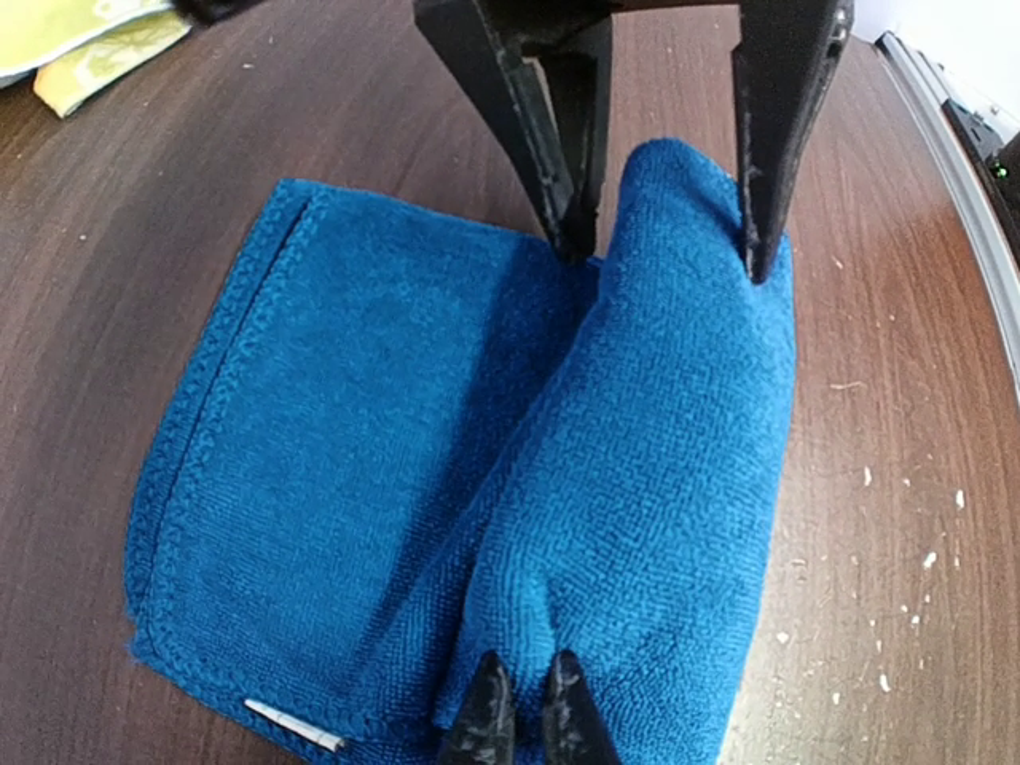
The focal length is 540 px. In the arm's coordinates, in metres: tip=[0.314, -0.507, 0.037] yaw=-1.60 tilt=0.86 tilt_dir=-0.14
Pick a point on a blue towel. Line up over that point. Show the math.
Blue towel: pixel (443, 445)
Going straight down, the gripper lands at: (529, 676)
Gap right in the image ~ -0.019 m
Gap up in the image ~ 0.052 m
Image right, in the arm's axes = (cos(yaw), sin(yaw)) = (cos(-1.60), sin(-1.60)) = (-0.029, -1.000)
Image up, in the arm's axes = (-sin(yaw), cos(yaw)) = (1.000, -0.029)
Move = gap right * image right + gap up * image up = -0.019 * (-0.029, -1.000) + 0.052 * (1.000, -0.029) = (0.053, 0.017) m
Target = tip + move = (0.314, -0.507) + (0.053, 0.017) = (0.367, -0.490) m
Distance to move = sqrt(0.053**2 + 0.017**2) = 0.056 m
Already lined up (within 0.02 m)? 0.056 >= 0.02, so no
